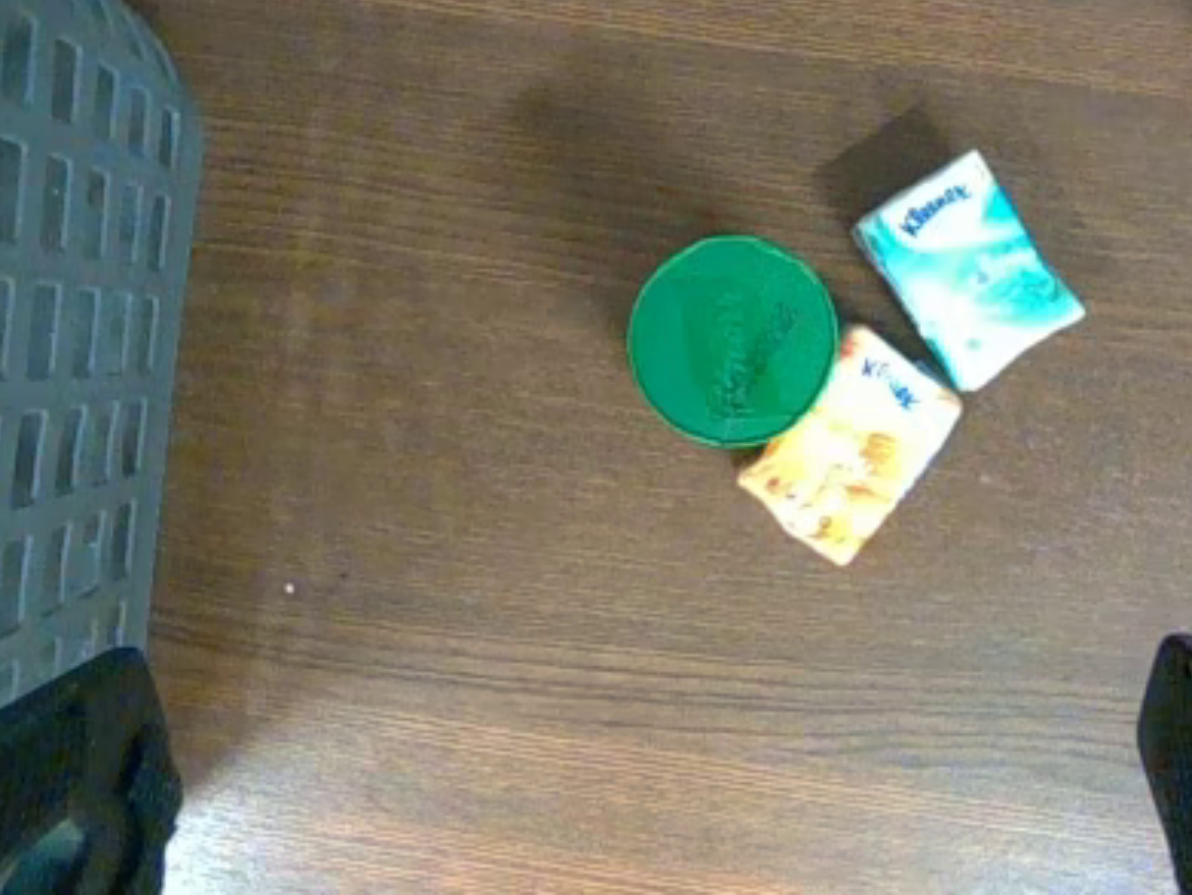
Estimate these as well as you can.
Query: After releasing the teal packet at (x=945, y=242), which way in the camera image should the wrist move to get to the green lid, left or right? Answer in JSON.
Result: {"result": "left"}
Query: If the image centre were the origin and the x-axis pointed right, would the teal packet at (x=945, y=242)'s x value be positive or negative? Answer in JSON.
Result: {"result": "positive"}
